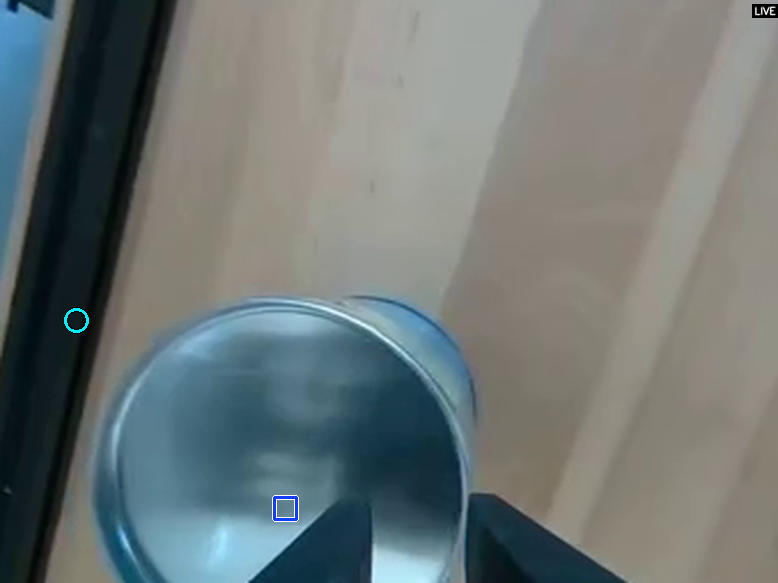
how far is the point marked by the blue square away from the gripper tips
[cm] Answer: approximately 3.4 cm
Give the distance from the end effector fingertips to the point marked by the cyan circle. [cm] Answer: approximately 15.0 cm
